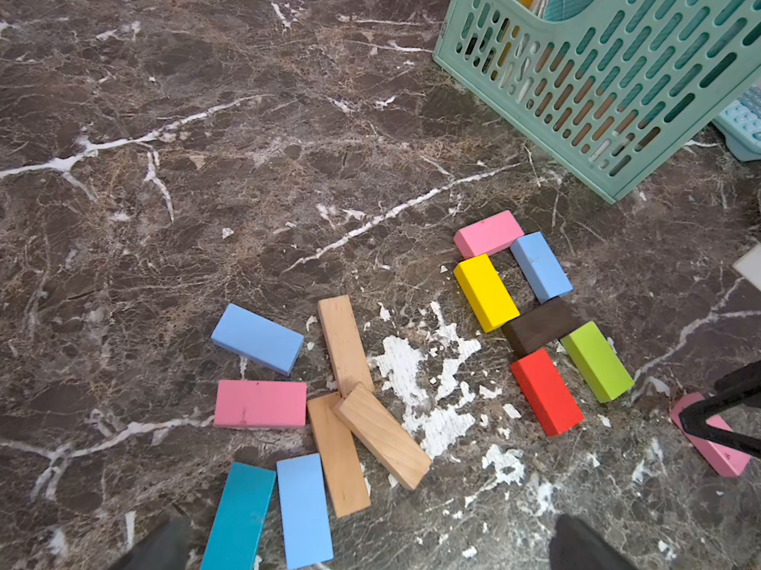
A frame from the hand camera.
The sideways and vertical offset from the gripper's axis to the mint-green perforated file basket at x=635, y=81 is twenty-three centimetres right and eleven centimetres up.
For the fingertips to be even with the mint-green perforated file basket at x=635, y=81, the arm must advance thirty-two centimetres.
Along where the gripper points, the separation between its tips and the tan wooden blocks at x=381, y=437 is fourteen centimetres.
